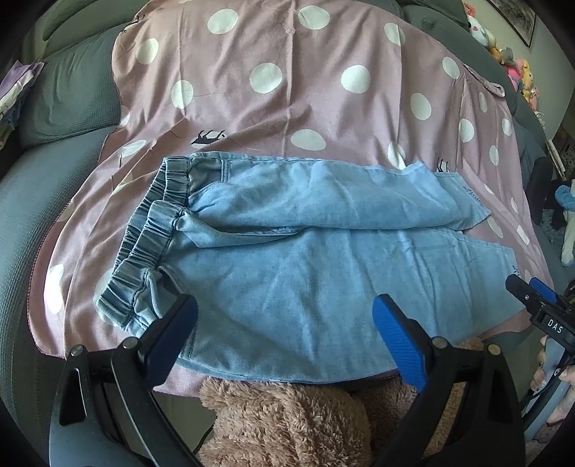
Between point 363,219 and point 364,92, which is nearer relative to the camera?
point 363,219

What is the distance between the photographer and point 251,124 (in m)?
0.388

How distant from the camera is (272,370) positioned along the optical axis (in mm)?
142

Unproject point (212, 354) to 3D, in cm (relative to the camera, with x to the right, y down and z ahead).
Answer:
(-5.4, 8.6, 13.4)

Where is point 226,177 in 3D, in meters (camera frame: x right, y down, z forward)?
(-0.084, -0.077, 0.287)

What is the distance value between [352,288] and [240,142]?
291 millimetres

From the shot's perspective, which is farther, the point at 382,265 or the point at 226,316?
the point at 382,265

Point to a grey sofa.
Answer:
[43,200]

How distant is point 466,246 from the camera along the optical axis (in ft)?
0.958

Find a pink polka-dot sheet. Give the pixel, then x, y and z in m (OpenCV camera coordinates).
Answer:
(287,100), at (-0.001, -0.278, 0.398)

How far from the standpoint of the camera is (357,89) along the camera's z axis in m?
0.367

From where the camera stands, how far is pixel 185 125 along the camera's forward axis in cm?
39.4

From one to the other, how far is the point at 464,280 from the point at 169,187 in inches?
16.66

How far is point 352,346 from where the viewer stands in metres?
0.176

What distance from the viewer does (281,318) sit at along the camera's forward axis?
18.2 cm

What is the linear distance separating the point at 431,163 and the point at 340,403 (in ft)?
1.705

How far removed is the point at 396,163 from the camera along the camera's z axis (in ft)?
1.286

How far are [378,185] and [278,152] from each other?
0.174 meters

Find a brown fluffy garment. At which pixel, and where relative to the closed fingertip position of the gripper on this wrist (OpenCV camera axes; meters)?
[287,423], offset (0.000, 0.098, -0.019)

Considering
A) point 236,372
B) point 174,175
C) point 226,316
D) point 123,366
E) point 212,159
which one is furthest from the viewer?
point 212,159
